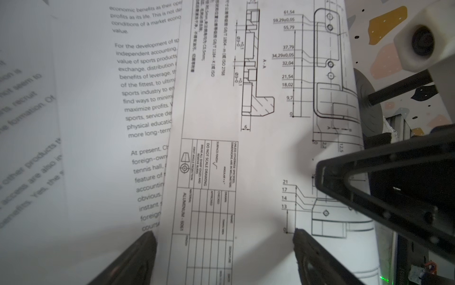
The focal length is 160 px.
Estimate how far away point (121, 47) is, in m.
0.105
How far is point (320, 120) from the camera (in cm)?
11.2
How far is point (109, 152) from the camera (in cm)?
9.3
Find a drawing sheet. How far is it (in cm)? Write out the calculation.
Pixel: (266, 108)
Edge pixels: (169, 142), (362, 142)
Size in the image = 362 - 169 = 193 px
Actual size ≈ 13.7 cm
Distance = focal length × actual size / size in the image = 160 × 13.7 / 193 = 11.4 cm
